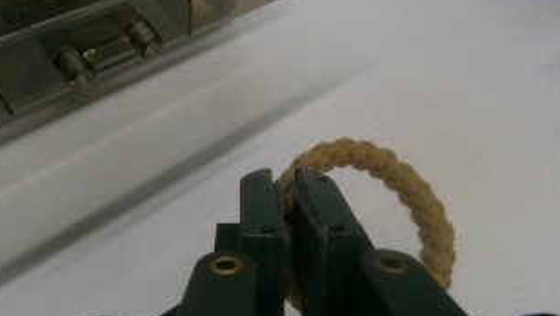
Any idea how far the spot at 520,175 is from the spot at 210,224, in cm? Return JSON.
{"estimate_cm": 18.1}
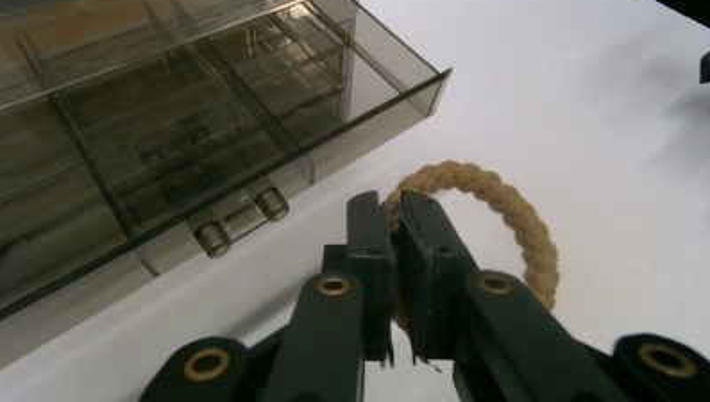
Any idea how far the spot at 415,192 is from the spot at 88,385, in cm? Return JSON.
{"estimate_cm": 19.0}
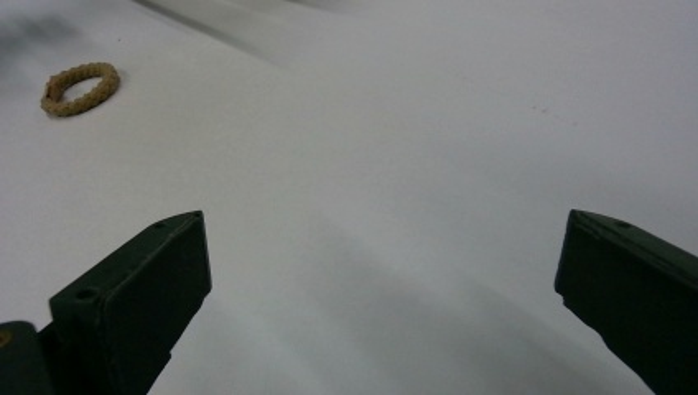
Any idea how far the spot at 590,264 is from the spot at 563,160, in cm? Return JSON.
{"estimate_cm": 8.9}
